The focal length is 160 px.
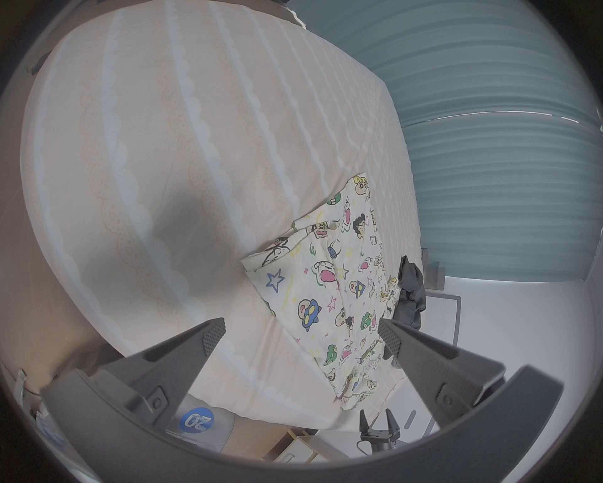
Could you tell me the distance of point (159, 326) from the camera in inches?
4.03

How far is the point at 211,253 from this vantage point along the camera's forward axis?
137 mm

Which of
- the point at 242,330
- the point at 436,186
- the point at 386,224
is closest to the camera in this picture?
the point at 242,330

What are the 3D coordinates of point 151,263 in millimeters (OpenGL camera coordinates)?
(-119, -17, -100)

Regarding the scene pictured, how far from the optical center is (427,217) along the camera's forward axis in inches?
53.32

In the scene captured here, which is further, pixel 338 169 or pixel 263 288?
pixel 338 169

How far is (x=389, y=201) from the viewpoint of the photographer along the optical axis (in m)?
0.524

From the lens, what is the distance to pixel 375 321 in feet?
1.442

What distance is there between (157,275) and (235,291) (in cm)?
7.4

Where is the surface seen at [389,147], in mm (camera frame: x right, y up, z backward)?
(368, 393, -570)

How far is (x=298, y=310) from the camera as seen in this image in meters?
0.199

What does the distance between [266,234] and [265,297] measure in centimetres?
6.8

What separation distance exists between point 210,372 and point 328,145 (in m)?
0.368

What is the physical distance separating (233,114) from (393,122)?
3.147 feet

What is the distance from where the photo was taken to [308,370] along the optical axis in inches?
9.23

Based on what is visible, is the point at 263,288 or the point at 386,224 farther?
the point at 386,224

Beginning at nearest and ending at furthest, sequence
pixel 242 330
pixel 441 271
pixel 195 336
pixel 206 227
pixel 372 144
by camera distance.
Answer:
pixel 195 336 → pixel 206 227 → pixel 242 330 → pixel 372 144 → pixel 441 271

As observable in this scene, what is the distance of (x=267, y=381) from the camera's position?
0.581ft

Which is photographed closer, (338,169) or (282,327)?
(282,327)

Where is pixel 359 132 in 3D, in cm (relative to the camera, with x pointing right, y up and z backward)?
(14.8, 27.8, -35.7)

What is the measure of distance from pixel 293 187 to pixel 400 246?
2.098 ft

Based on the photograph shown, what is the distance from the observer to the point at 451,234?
1275mm

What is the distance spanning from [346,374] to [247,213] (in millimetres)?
407
